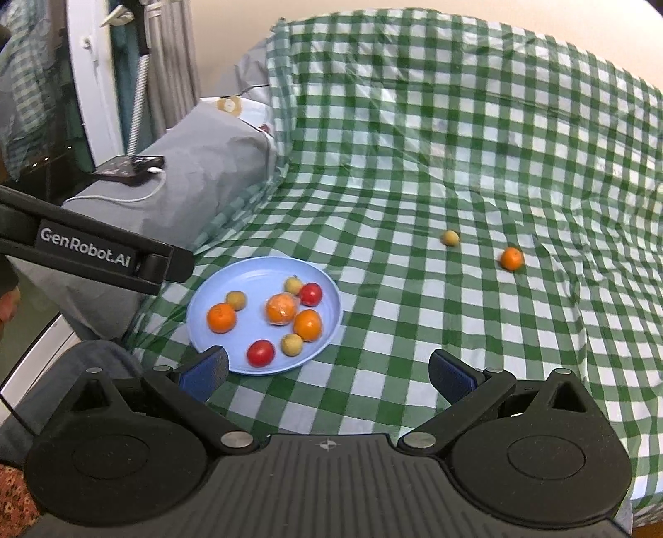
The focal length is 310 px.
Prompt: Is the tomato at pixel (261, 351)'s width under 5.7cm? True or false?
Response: true

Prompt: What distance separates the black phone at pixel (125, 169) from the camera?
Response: 39.2cm

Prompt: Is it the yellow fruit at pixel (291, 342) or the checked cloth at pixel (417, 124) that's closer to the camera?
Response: the yellow fruit

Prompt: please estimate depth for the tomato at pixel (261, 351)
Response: 32.8cm

